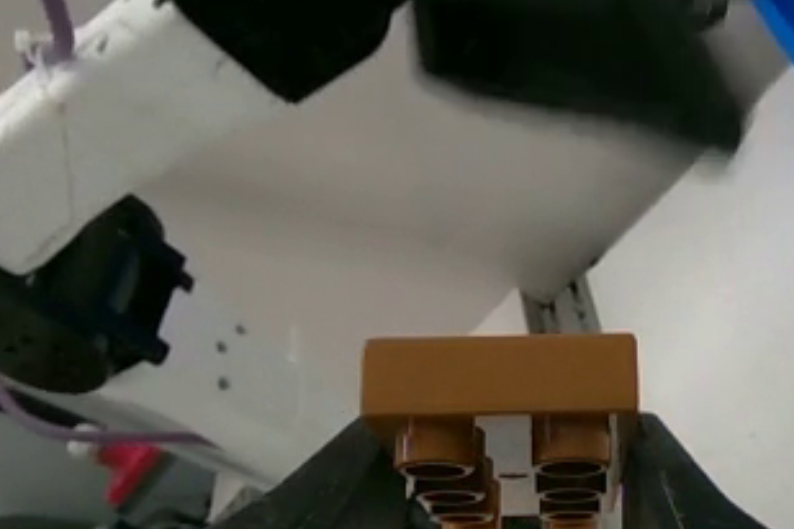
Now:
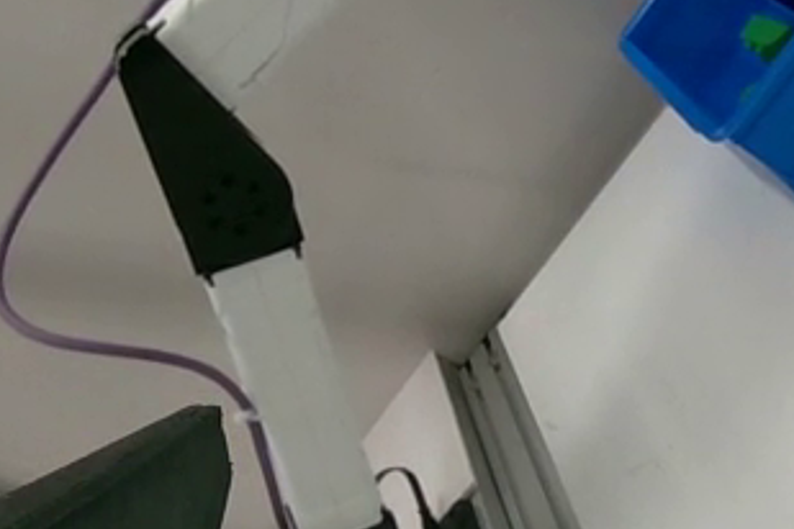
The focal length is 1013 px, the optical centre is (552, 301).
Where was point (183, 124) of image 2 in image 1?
moved
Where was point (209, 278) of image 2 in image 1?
moved
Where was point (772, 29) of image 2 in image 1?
out of view
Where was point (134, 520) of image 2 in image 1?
on the gripper
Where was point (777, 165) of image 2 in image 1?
out of view
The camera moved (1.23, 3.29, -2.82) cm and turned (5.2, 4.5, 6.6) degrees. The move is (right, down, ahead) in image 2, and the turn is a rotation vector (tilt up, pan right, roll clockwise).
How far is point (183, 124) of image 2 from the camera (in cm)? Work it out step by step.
In image 1: it moved, so can't triangulate
Depth ≈ 51.5 cm
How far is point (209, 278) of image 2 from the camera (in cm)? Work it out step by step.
In image 1: it moved, so can't triangulate
Depth ≈ 54.9 cm
